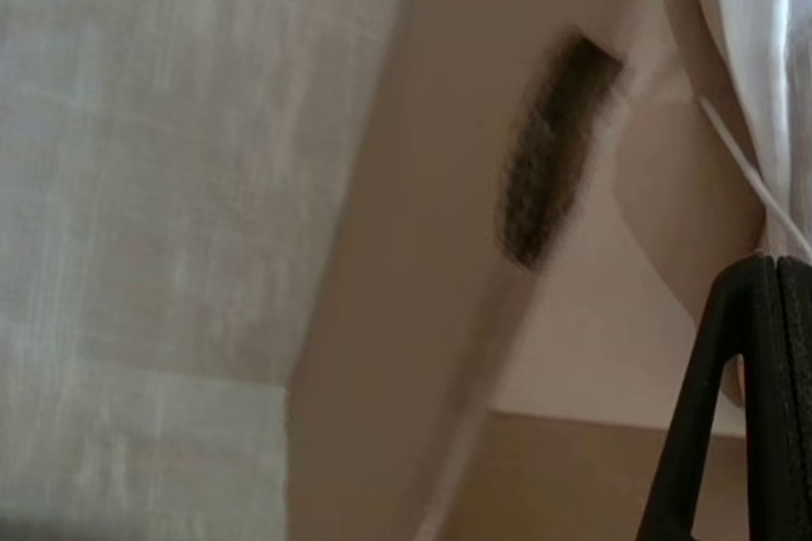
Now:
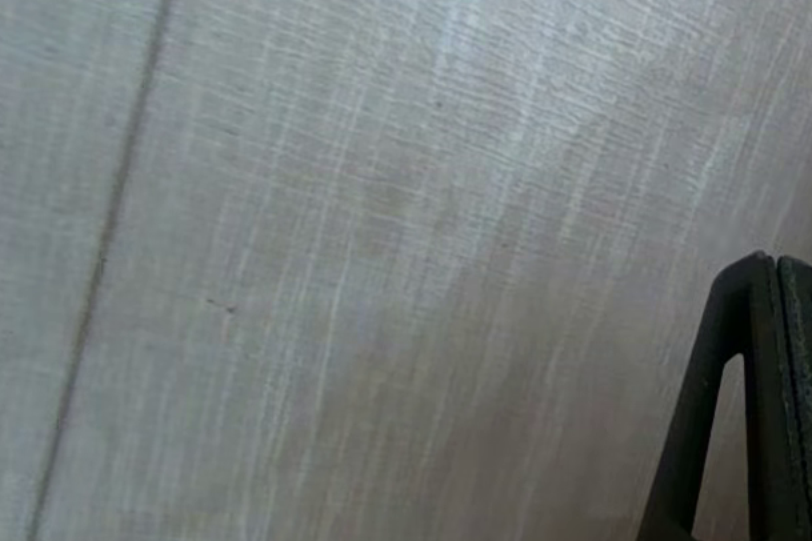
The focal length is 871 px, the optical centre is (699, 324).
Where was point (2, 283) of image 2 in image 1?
out of view
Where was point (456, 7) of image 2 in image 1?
out of view
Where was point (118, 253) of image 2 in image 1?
out of view
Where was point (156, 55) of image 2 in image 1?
out of view
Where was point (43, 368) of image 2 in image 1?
out of view
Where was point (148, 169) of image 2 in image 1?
out of view
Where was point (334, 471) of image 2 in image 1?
out of view
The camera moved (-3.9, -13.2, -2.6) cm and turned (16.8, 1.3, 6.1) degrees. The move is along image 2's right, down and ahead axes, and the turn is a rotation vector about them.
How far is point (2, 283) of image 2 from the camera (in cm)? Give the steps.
Match in image 1: out of view, so can't triangulate
Depth ~ 13.7 cm
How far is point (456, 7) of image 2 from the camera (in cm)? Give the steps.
Match in image 1: out of view, so can't triangulate
Depth ~ 15.0 cm
